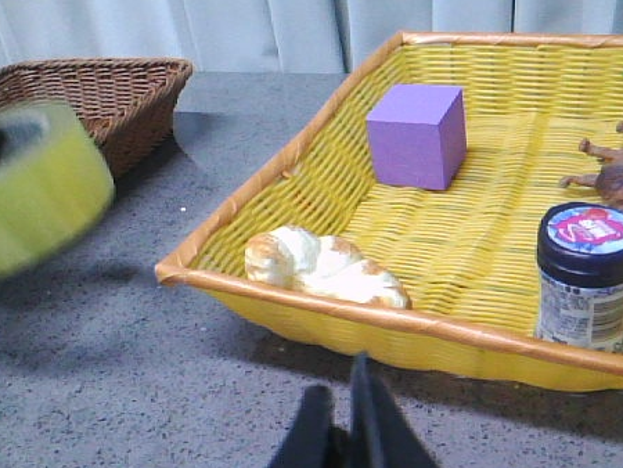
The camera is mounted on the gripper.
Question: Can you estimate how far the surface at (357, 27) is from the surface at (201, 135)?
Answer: 0.233 meters

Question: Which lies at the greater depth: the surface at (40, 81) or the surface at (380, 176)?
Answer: the surface at (40, 81)

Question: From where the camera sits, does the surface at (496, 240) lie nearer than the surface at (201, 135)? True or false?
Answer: true

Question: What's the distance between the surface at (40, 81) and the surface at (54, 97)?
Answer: 0.023 meters

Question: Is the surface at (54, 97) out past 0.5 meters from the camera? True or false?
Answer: true

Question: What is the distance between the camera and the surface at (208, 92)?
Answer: 0.822 meters

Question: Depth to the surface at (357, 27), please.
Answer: 0.797 meters

